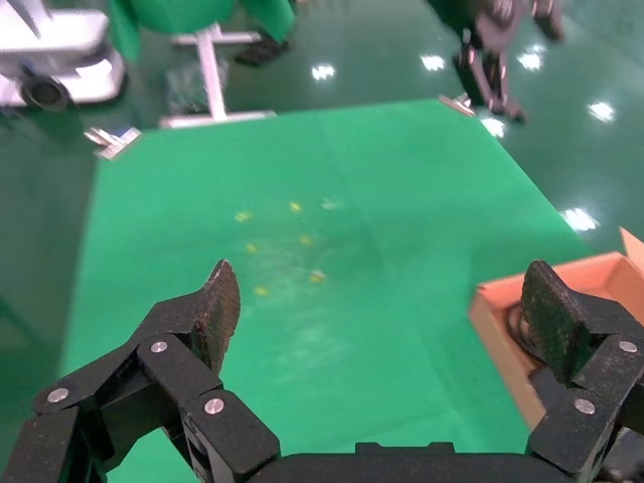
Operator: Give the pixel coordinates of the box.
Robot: (607, 278)
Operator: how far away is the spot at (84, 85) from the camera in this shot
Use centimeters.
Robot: 211.5
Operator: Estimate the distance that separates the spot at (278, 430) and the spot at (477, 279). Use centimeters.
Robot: 27.4
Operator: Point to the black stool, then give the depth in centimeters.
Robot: no black stool in view
